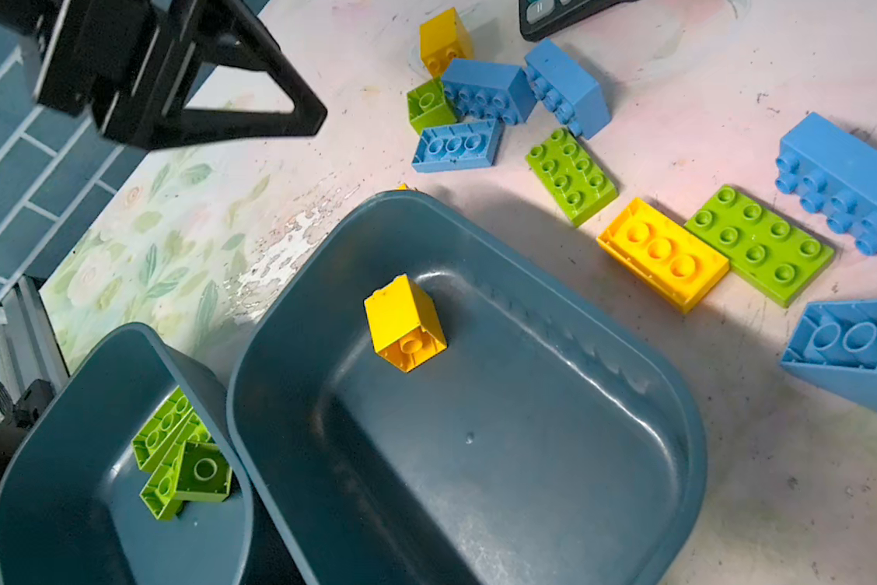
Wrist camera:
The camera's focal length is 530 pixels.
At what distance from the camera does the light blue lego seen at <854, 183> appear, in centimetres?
22.9 cm

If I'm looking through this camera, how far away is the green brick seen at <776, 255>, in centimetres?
25.3 cm

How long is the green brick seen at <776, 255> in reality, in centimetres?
6.2 cm

